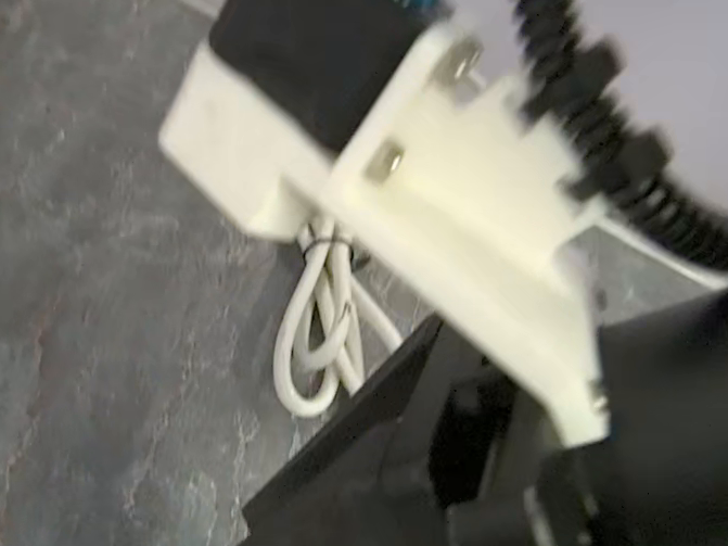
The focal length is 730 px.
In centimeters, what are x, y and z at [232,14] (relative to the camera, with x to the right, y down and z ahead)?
(-2.2, -3.8, 11.9)

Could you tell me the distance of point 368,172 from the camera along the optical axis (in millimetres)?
120

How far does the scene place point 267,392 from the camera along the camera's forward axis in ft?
1.038

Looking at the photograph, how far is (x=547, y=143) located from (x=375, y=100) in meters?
0.027

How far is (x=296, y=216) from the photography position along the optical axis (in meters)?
0.128

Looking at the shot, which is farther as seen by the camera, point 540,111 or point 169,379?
point 169,379

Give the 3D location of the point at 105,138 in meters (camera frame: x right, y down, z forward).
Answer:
(-0.130, -0.063, 0.357)

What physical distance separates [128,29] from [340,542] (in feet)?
1.153

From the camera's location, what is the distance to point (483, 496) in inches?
4.13

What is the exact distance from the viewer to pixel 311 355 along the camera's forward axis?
324mm

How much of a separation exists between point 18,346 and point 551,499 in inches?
9.77

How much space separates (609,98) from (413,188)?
0.031 meters

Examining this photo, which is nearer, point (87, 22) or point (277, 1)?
point (277, 1)

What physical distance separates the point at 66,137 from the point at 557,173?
29.3 cm

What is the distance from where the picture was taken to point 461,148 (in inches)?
4.77

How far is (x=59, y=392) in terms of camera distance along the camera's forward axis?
282 mm

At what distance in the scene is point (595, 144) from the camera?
116 millimetres

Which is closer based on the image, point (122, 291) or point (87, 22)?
point (122, 291)

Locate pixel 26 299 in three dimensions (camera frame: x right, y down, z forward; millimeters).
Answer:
(-146, 11, 297)

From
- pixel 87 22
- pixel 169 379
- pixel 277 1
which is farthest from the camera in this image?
pixel 87 22

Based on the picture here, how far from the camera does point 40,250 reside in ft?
1.021

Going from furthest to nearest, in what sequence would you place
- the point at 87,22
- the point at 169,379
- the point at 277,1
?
the point at 87,22 → the point at 169,379 → the point at 277,1
